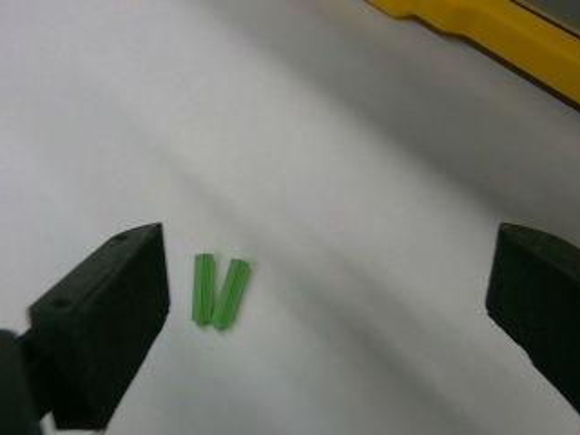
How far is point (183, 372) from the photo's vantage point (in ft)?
0.445

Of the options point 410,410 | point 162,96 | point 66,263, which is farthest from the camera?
point 162,96

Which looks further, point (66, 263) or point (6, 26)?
point (6, 26)

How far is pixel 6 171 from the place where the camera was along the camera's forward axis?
0.167m

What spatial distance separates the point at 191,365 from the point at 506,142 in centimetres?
14.9

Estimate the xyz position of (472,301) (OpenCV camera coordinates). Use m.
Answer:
(0.065, 0.030, 0.139)

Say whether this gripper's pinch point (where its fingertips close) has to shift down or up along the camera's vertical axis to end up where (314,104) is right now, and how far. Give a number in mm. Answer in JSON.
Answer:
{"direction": "up", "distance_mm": 58}

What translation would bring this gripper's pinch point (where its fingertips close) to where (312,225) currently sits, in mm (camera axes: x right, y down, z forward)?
(-1, -5, 39)

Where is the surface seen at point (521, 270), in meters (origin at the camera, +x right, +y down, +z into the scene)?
(0.051, 0.012, 0.085)

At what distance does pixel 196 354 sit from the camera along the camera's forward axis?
13.7cm

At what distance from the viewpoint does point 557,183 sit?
152mm

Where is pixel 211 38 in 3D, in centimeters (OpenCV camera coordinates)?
(-3.7, -8.4, 18.6)

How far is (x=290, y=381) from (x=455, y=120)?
0.122 m

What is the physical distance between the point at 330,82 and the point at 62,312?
0.145 m

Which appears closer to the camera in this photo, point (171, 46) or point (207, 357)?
point (207, 357)

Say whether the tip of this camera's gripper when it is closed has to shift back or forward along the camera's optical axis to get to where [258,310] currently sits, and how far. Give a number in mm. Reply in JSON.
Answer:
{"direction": "forward", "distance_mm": 29}

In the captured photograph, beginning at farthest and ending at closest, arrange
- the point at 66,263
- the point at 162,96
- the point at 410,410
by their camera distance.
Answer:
the point at 162,96 → the point at 66,263 → the point at 410,410

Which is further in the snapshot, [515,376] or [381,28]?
[381,28]

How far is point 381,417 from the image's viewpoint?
5.03 inches

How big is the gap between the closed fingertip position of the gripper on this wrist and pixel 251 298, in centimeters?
4.4

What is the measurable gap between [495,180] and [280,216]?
8.6cm

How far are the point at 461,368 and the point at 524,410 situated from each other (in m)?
0.023

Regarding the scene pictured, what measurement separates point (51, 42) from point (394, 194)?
17.8 centimetres

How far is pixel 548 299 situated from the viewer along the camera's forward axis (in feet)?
0.256

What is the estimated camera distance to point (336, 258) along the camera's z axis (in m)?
0.147

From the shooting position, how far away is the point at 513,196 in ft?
0.495

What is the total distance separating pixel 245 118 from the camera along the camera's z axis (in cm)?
17.0
